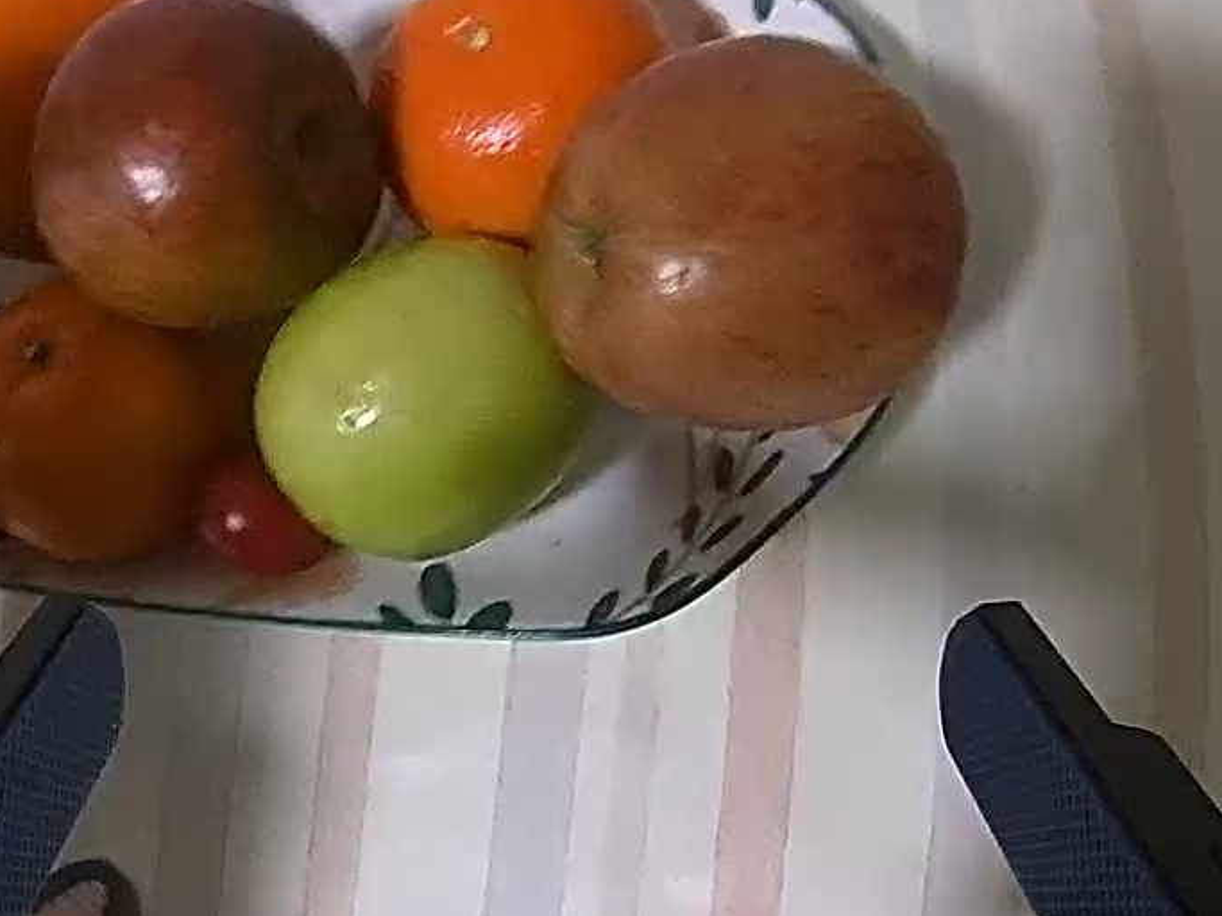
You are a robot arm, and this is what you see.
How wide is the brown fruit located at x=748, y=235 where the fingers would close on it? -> ~6.2cm.
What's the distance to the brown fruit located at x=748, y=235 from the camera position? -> ~14.6cm.
